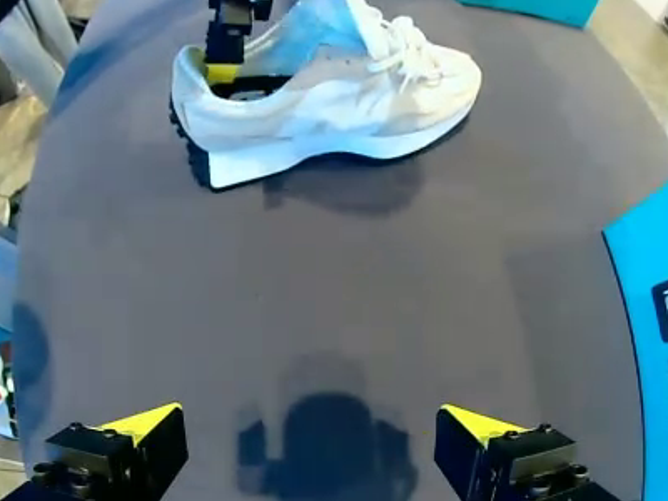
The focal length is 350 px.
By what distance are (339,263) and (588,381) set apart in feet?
0.851

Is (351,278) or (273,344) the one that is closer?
(273,344)

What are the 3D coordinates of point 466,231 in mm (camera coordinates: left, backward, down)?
(-117, -295, -18)

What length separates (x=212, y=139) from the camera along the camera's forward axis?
256mm

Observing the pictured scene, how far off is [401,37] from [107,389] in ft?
1.264

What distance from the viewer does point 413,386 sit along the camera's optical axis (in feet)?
0.814

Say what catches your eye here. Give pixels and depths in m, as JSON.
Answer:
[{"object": "shoe", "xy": [333, 82], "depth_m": 0.233}]

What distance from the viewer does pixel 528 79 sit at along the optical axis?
0.378 metres

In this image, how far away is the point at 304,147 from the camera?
29.1 cm

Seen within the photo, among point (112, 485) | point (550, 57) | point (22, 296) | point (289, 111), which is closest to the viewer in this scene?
point (112, 485)

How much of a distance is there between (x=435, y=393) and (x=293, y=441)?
11.4 cm

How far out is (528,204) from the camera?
307 millimetres

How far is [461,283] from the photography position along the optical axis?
0.911 ft

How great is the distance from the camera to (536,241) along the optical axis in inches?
11.55

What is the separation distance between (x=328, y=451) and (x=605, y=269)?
12.66 inches

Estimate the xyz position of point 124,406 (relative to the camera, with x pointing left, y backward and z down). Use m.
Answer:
(0.175, -0.234, 0.127)

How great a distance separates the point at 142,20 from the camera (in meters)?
0.427

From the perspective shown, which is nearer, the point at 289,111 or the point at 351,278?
the point at 289,111
